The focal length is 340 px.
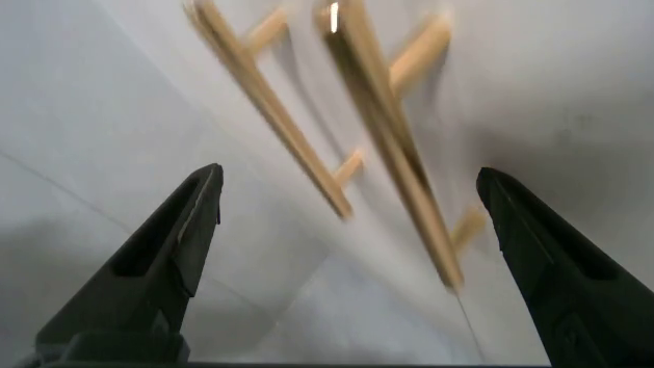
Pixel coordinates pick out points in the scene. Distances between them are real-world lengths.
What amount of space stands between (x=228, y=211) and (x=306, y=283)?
0.980 feet

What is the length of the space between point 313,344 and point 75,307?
77.0 centimetres

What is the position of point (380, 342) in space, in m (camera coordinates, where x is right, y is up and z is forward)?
(0.108, -0.323, 0.697)

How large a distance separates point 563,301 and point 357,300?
2.386 ft

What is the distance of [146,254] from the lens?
9.2 centimetres

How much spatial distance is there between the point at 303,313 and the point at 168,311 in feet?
2.58

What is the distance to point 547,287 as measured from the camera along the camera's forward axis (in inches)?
3.53

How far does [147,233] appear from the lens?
0.306ft

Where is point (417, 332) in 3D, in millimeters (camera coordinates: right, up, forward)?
(178, -293, 675)

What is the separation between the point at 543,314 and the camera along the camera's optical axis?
0.305 ft

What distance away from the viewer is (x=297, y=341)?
78.8 centimetres

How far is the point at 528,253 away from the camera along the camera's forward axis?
0.10 metres

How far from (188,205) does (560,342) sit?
0.11 m

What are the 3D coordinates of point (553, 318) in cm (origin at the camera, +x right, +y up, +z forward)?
(5.9, -3.5, 8.8)

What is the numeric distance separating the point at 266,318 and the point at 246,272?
15.7 centimetres

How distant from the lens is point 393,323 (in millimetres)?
705

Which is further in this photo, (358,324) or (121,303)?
(358,324)

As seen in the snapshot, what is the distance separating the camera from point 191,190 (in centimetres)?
11.6

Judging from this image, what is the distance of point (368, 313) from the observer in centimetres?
74.1
